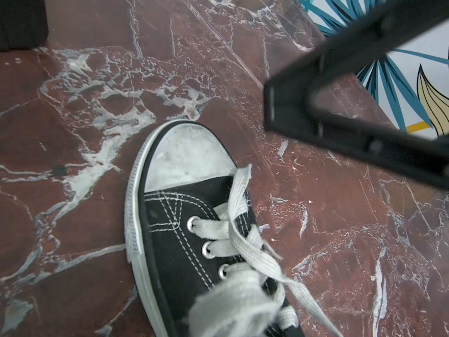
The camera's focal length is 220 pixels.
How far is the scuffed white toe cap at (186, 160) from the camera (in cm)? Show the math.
Real span ≈ 4.2 cm
Opposite edges: (178, 124), (191, 183)
Span in pixels = √((191 − 178)² + (183 − 124)²) = 60 px
Depth = focal length × real span ÷ span in pixels = 220 × 4.2 ÷ 60 = 15.4 cm
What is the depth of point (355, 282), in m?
0.22
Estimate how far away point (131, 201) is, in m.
0.13
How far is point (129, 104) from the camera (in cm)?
18.9
